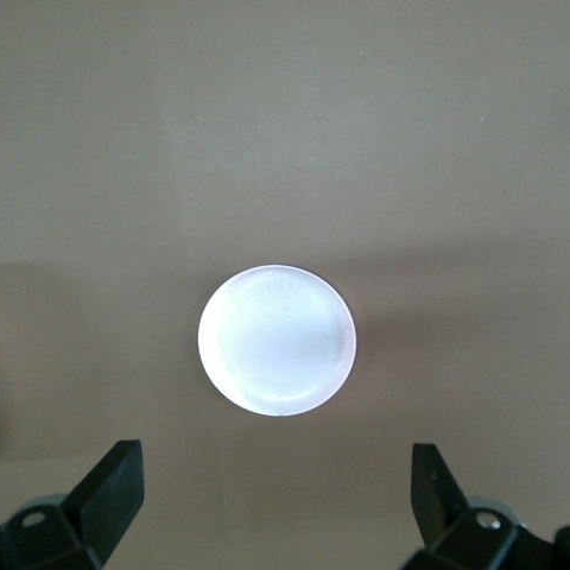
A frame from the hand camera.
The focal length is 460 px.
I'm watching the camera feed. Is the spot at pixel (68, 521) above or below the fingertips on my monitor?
below

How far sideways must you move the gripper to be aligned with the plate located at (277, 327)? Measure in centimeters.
2.8 centimeters to the left

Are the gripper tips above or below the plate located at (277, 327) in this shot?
below

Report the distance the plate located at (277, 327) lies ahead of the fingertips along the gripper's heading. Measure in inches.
15.2 inches

